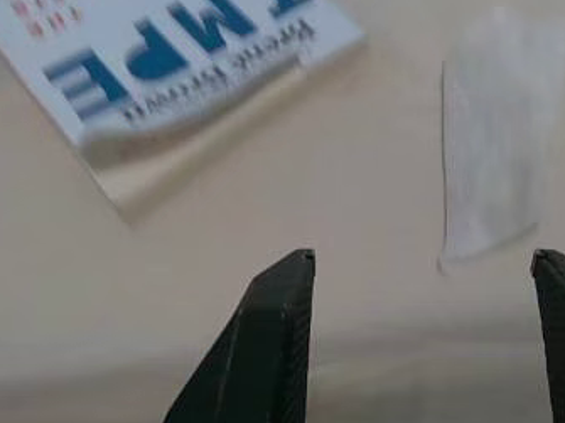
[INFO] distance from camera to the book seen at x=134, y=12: 33.7 cm.
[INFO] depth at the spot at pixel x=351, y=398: 30.2 cm.
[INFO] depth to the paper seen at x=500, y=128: 29.3 cm.
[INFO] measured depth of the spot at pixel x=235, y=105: 31.1 cm.
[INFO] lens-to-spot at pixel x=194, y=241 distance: 30.4 cm.
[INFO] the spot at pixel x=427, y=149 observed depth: 29.9 cm.
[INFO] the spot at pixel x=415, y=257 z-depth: 28.1 cm.
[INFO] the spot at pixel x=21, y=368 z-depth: 30.1 cm.
